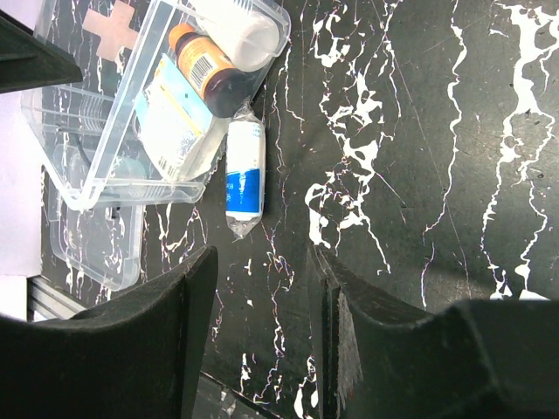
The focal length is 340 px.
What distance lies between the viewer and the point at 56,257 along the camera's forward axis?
0.590 m

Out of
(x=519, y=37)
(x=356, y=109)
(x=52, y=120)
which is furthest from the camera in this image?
(x=52, y=120)

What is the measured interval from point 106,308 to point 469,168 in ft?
0.704

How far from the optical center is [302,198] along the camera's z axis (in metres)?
0.288

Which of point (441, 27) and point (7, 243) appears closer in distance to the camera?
point (441, 27)

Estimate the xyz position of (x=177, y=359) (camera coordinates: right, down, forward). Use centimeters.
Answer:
(-2.7, 3.9, 9.0)

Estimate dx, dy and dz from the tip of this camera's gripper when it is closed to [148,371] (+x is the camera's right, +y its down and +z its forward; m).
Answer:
(-0.019, 0.015, -0.080)

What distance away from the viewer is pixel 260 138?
29.0 centimetres

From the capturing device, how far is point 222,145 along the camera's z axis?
0.316 meters

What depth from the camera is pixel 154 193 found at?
289 millimetres

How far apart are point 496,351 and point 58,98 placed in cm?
40.0

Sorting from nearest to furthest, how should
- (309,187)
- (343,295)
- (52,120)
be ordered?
(343,295) → (309,187) → (52,120)

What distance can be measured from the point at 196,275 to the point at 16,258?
0.699m

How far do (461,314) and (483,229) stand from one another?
0.206 metres

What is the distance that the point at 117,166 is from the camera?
0.241 metres

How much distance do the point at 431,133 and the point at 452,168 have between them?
27mm

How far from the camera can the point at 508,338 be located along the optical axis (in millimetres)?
31

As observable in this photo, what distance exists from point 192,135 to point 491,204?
9.30 inches

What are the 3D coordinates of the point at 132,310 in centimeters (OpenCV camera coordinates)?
(-3.3, 2.2, 7.6)

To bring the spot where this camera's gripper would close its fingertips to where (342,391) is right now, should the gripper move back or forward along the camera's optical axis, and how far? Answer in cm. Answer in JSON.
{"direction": "back", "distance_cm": 7.2}

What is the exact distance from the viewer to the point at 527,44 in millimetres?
194

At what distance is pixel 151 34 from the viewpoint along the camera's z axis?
20.3 centimetres

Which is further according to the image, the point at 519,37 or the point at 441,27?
the point at 441,27

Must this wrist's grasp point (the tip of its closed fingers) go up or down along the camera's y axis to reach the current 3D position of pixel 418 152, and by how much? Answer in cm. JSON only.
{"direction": "up", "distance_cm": 5.8}

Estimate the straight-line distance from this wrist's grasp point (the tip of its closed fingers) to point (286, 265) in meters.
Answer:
0.155

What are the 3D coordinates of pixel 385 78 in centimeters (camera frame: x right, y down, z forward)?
(7.5, -9.6, 24.3)

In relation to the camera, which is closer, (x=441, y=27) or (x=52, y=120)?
(x=441, y=27)
